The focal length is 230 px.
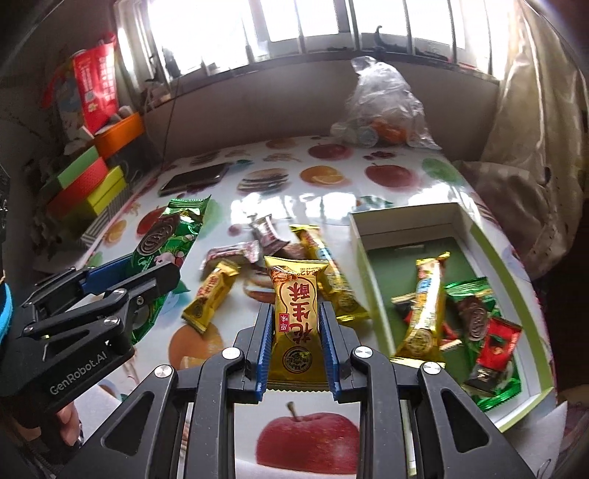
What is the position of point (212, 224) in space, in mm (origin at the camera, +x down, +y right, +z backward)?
(-38, -121, -322)

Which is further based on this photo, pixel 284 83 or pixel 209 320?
pixel 284 83

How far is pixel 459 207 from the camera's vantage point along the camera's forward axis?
0.219 m

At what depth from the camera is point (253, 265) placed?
255 millimetres

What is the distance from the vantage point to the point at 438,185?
304 millimetres

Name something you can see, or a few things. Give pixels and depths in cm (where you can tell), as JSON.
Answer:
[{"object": "yellow peanut crisp packet", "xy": [296, 295], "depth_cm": 11.5}, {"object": "clear plastic bag", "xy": [383, 107]}, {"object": "open green-and-white box", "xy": [368, 254]}]

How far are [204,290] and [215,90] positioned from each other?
56.0 centimetres

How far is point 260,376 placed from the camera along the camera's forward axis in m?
0.071

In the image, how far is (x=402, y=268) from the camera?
215 millimetres

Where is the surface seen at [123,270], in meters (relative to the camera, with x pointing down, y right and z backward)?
(0.015, -0.126, -0.133)

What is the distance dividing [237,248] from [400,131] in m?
0.401

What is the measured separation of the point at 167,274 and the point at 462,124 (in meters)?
0.733

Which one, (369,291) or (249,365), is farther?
(369,291)

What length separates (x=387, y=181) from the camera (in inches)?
13.05

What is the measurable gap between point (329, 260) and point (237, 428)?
0.173m

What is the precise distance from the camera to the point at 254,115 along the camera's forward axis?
524mm

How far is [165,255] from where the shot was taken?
137mm

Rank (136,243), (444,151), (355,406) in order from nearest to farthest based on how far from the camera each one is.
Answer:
(355,406) → (136,243) → (444,151)
